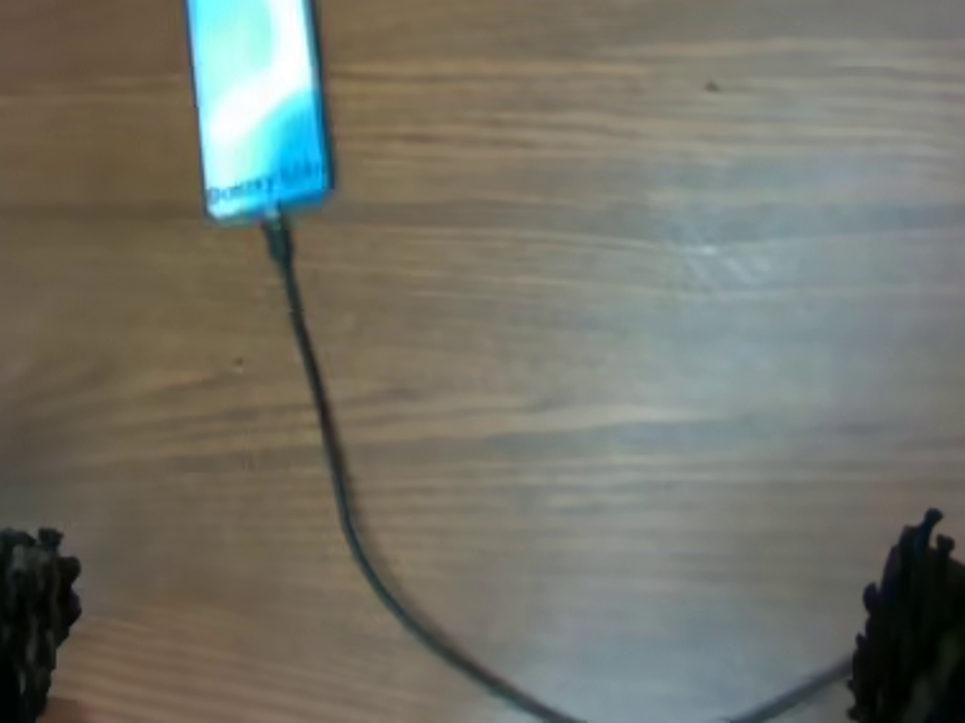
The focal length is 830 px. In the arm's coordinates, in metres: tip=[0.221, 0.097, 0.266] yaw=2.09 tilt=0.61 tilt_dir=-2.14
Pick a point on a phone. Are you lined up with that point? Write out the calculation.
Phone: pixel (254, 65)
Spot straight below the gripper: (678, 420)
Error right in the picture ~ -0.217 m
Error up in the picture ~ 0.181 m
Picture right, in the arm's axes = (cos(yaw), sin(yaw)) = (cos(2.09), sin(2.09)) = (-0.496, 0.868)
Picture up, in the arm's axes = (-sin(yaw), cos(yaw)) = (-0.868, -0.496)
Move = error right * picture right + error up * picture up = -0.217 * (-0.496, 0.868) + 0.181 * (-0.868, -0.496) = (-0.049, -0.278) m
Goal = tip + move = (0.221, 0.097) + (-0.049, -0.278) = (0.172, -0.181) m
Distance to move = sqrt((-0.049)**2 + (-0.278)**2) = 0.282 m
Lined up (within 0.02 m)? 0.282 >= 0.02, so no
